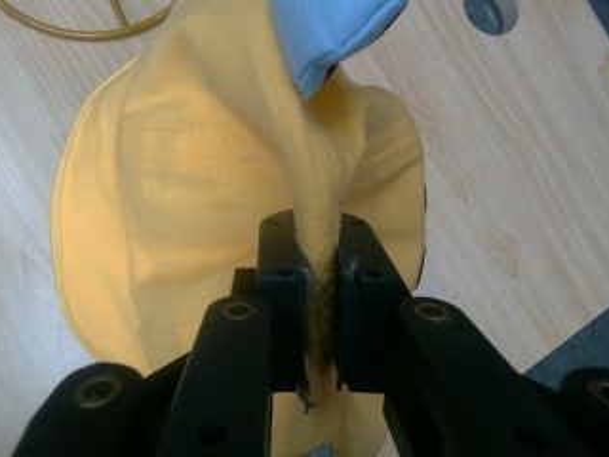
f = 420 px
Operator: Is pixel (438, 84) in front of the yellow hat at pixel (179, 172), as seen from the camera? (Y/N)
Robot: N.
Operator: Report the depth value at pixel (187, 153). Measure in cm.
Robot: 13.2cm, roughly.
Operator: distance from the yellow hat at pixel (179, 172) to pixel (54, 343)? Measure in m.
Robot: My estimate is 0.177m.
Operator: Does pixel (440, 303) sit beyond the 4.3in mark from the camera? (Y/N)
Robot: N.
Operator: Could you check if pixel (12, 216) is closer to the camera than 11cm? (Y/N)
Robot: N.
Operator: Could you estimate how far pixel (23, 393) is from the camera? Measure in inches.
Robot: It's about 9.1in away.
